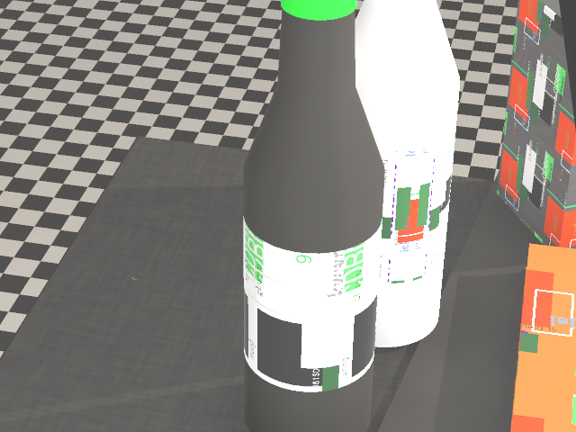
What's the camera depth reading for pixel [260, 244], in cm? Roughly is fine. Don't use digits. Fifty-nine centimetres
Looking at this photo, what's the depth of pixel [505, 26], in cm? Roughly is fine. Don't use digits. Two hundred sixty-five centimetres
Ranking pixel [512, 24] and pixel [513, 379] by distance from the camera, which comes out farther? Pixel [512, 24]
